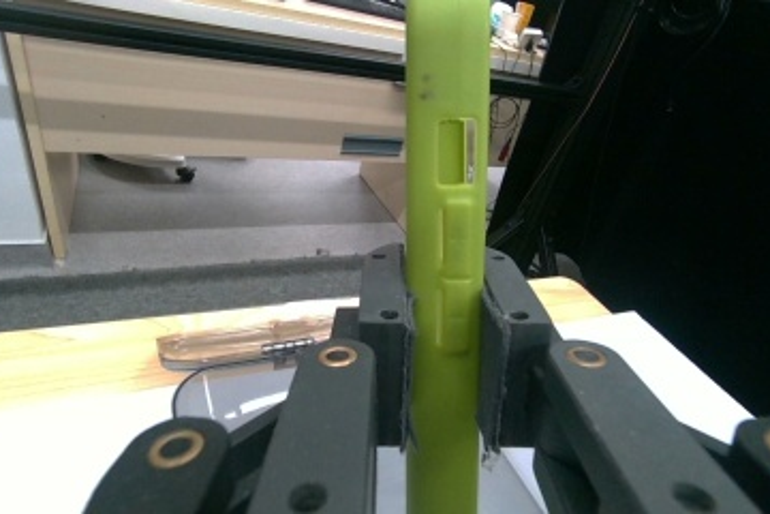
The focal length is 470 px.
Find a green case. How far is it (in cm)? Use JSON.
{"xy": [445, 215], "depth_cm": 8.8}
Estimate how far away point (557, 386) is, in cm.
6.8
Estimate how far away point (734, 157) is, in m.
1.122
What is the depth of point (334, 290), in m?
1.462
